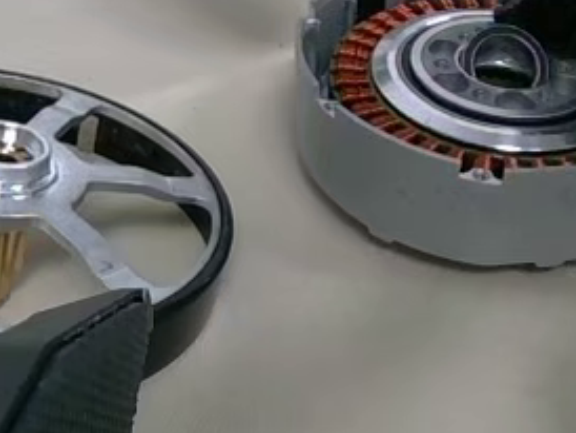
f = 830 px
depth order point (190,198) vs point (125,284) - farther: Point (190,198).
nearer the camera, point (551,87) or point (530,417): Point (530,417).
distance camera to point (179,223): 18cm.
